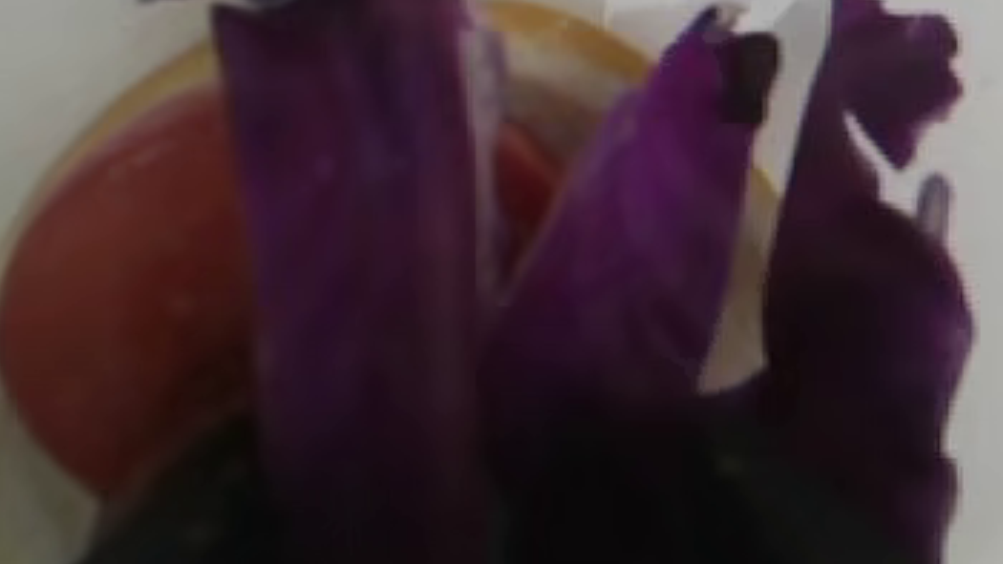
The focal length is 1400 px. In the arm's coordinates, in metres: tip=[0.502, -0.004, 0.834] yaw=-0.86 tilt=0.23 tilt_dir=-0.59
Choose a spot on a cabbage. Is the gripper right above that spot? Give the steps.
Cabbage: at (534, 522)
Where the gripper would land: (490, 518)
Offset right in the image ≈ 0.003 m
Offset up in the image ≈ 0.003 m
Image right, in the arm's axes = (cos(yaw), sin(yaw)) = (cos(-0.86), sin(-0.86)) = (0.652, -0.758)
Image up, in the arm's axes = (-sin(yaw), cos(yaw)) = (0.758, 0.652)
Move = offset right * image right + offset up * image up = 0.003 * (0.652, -0.758) + 0.003 * (0.758, 0.652) = (0.004, 0.000) m
Goal = tip + move = (0.502, -0.004) + (0.004, 0.000) = (0.506, -0.004) m
Length of the move = sqrt(0.004^2 + 0.000^2) = 0.004 m
Lined up (within 0.02 m)? 0.004 < 0.02, so yes
